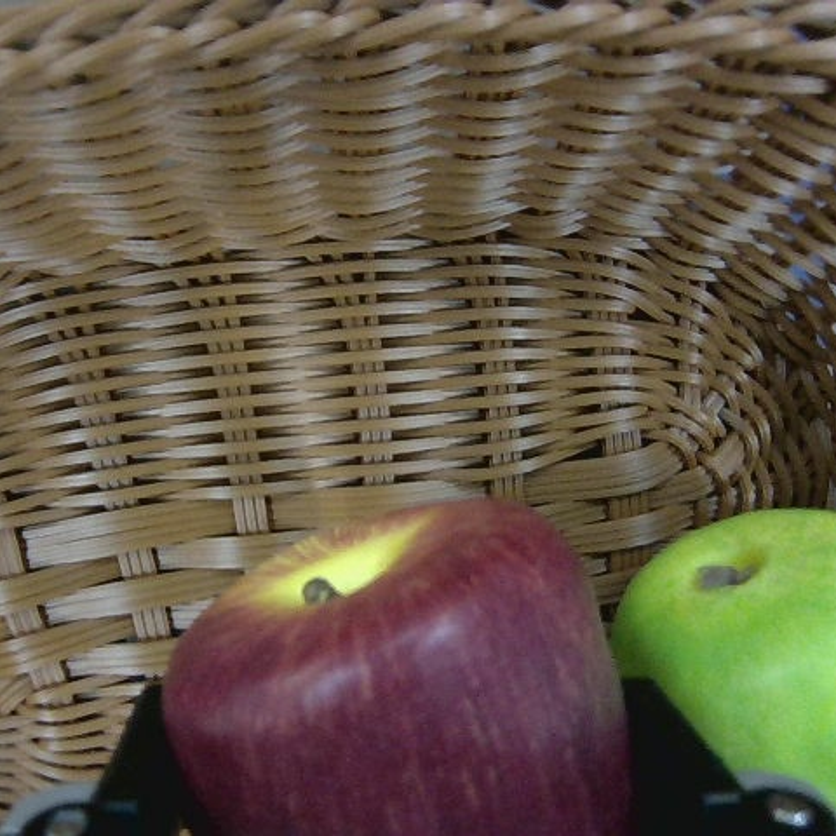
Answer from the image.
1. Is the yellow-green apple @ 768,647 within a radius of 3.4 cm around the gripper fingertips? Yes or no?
no
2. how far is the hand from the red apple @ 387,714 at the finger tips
4.7 cm
